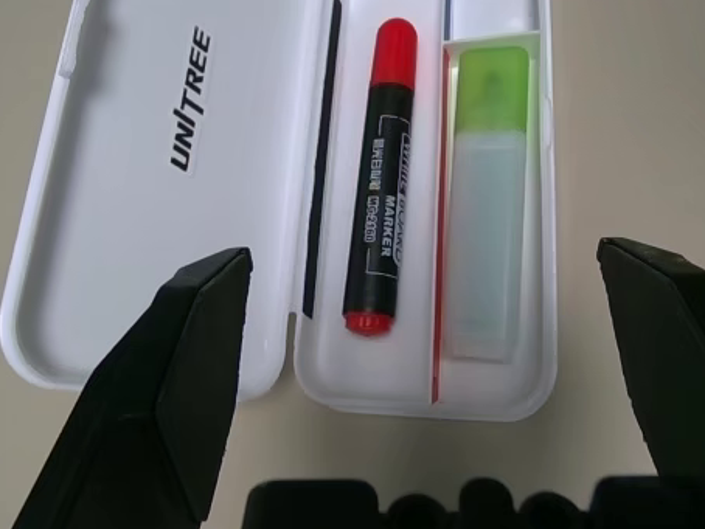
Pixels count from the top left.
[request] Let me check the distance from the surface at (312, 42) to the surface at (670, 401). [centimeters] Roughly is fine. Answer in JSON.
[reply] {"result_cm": 20}
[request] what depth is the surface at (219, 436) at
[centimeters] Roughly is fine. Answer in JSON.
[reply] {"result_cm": 10}
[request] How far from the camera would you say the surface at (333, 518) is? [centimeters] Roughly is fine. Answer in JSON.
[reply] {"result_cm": 6}
